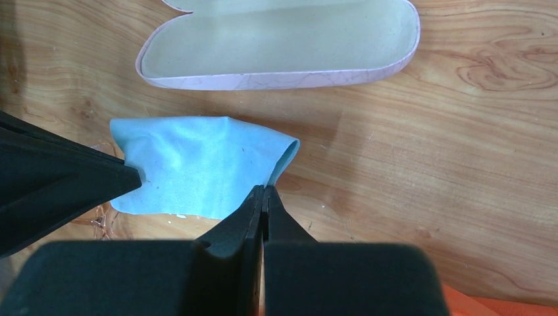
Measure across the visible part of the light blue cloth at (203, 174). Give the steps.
Real size ≈ 6.4 cm
Edge pixels: (202, 216), (205, 117)
Size in pixels = sqrt((205 - 202)^2 + (216 - 117)^2) = 99 px
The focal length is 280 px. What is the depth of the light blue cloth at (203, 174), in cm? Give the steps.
Distance = focal length * real size / size in pixels = 280 * 6.4 / 99 = 18.1 cm
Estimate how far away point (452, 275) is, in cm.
17.4
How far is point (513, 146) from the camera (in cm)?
15.5
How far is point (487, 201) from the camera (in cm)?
16.3
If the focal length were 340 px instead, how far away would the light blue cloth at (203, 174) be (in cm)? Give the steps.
Distance = focal length * real size / size in pixels = 340 * 6.4 / 99 = 22.0 cm
